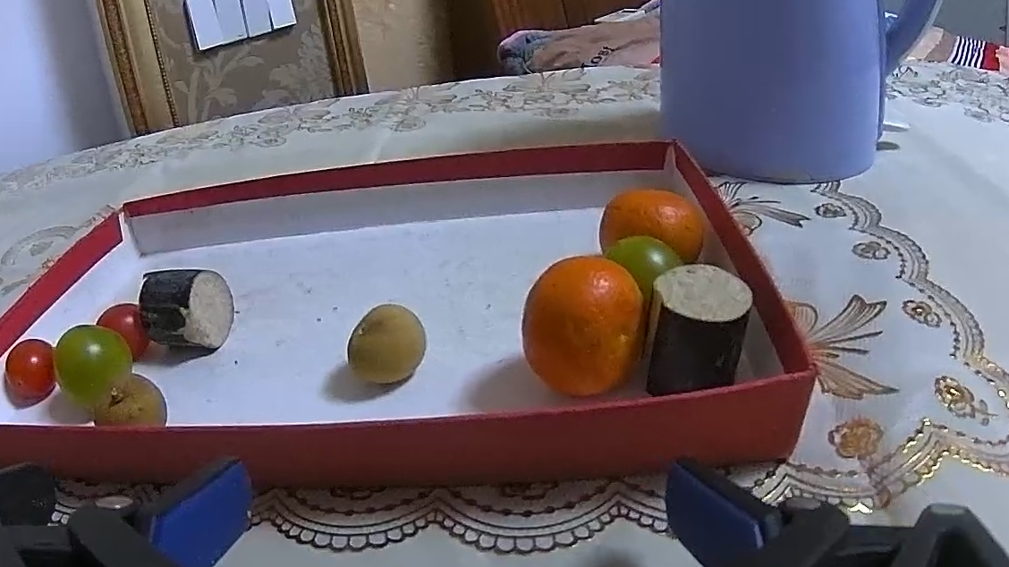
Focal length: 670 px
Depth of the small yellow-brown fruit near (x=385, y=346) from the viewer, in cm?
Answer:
23.1 centimetres
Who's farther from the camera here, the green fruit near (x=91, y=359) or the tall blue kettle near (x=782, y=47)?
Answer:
the tall blue kettle
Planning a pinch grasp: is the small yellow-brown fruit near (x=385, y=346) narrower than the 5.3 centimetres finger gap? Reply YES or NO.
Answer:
YES
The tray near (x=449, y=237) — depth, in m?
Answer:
0.334 metres
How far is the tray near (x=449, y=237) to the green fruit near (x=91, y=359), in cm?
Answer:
18.0 centimetres
